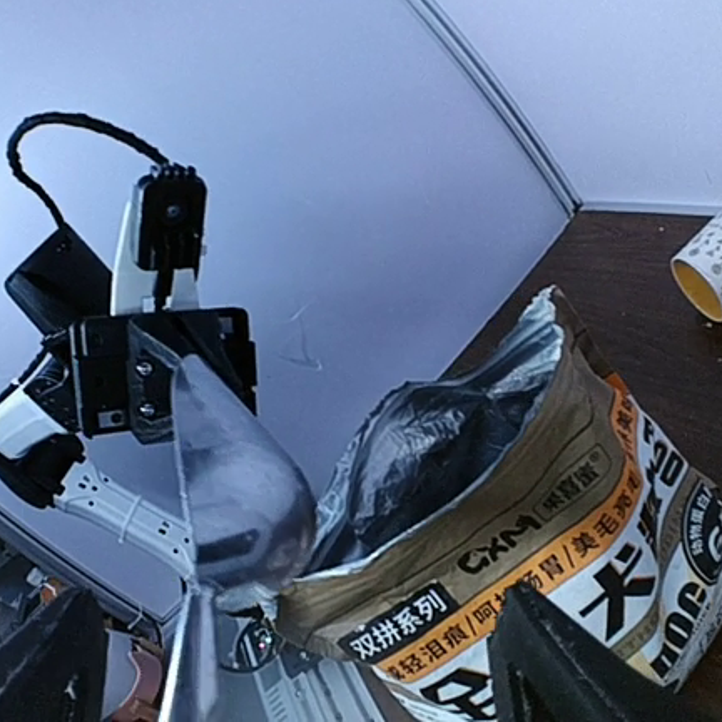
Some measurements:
Question: How far does the hand need to go straight ahead to be even with the shiny metal scoop at 248,497?
[1] 3.4 centimeters
[2] 5.1 centimeters
[3] 11.5 centimeters
[4] 7.7 centimeters
Answer: 2

Question: How far does the hand need to go straight ahead to be even with the bag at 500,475?
[1] 9.7 centimeters
[2] 6.0 centimeters
[3] 2.3 centimeters
[4] 3.7 centimeters
Answer: 1

Question: The shiny metal scoop at 248,497: left or right of the hand?
[1] right
[2] left
Answer: 2

Question: Find the left/right offset of the bag relative to the tips of the gripper.
[1] left 7.9 centimeters
[2] right 7.9 centimeters
Answer: 2

